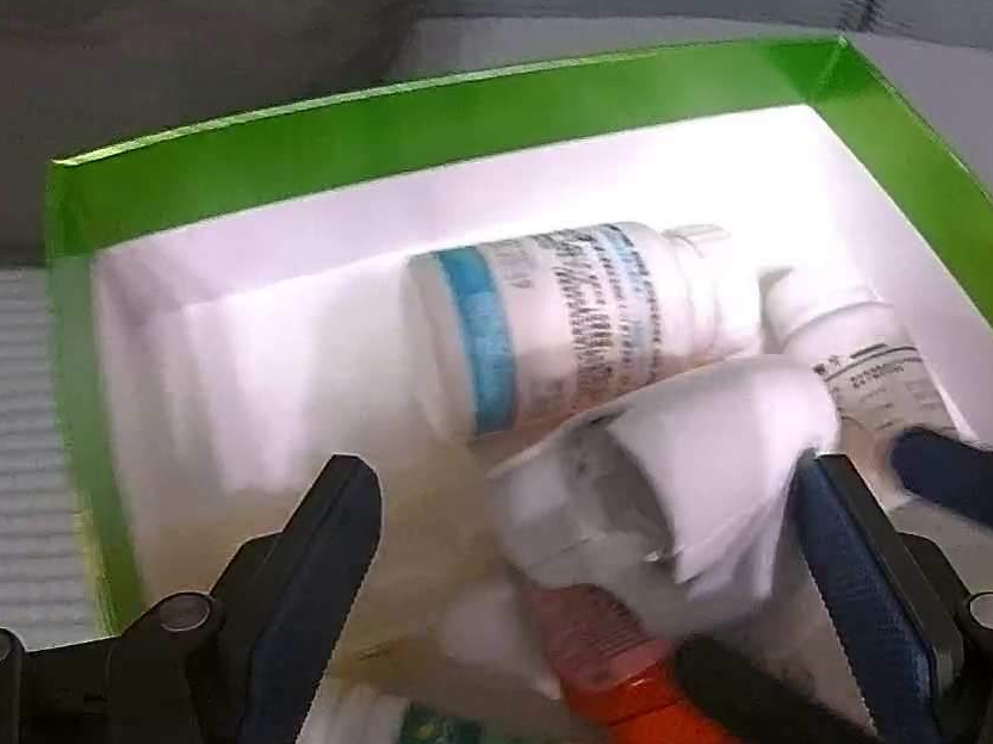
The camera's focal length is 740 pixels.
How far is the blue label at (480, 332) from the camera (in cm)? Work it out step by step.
Actual size ≈ 4.6 cm
Endpoints: (460, 248), (503, 429)
Size in pixels = √((503 - 460)² + (429 - 248)²) = 186 px
Depth = focal length × actual size / size in pixels = 740 × 4.6 / 186 = 18.3 cm
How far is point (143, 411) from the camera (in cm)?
17.4
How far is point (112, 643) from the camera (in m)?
0.065
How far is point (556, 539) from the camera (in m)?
0.110
